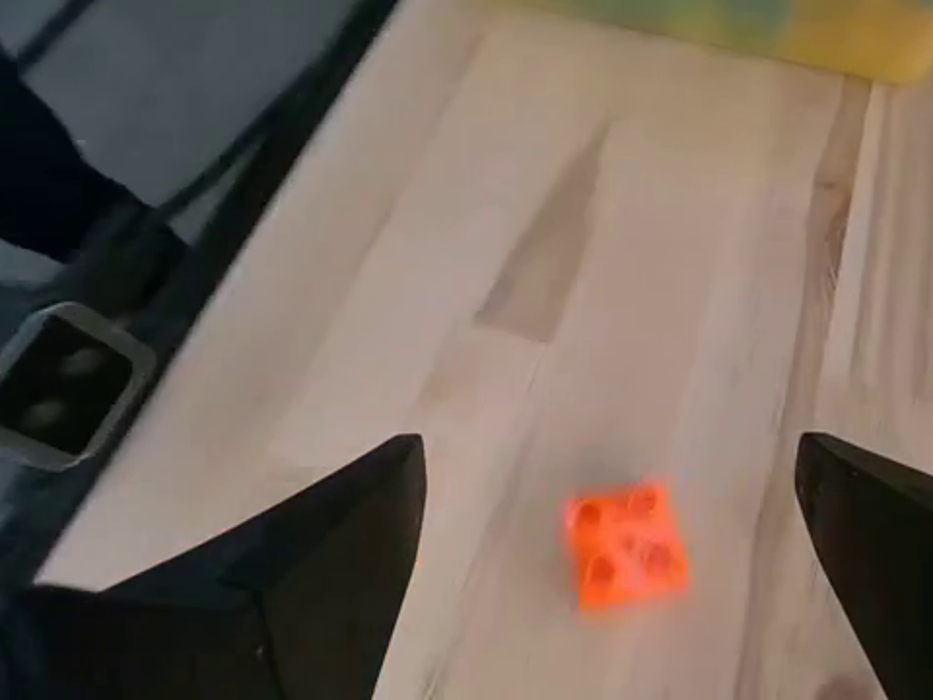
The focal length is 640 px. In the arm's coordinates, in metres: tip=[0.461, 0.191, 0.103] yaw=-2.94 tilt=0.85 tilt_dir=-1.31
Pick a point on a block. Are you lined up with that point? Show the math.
Block: pixel (622, 545)
Where the gripper would land if lowered vertically: (615, 548)
Gap right in the image ≈ 0.002 m
Gap up in the image ≈ 0.001 m
Image right, in the arm's axes = (cos(yaw), sin(yaw)) = (cos(-2.94), sin(-2.94)) = (-0.980, -0.200)
Image up, in the arm's axes = (-sin(yaw), cos(yaw)) = (0.200, -0.980)
Move = gap right × image right + gap up × image up = 0.002 × (-0.980, -0.200) + 0.001 × (0.200, -0.980) = (-0.002, -0.001) m
Target = tip + move = (0.461, 0.191) + (-0.002, -0.001) = (0.459, 0.190) m
Distance to move = √((-0.002)² + (-0.001)²) = 0.002 m
Lined up (within 0.02 m)? 0.002 < 0.02, so yes
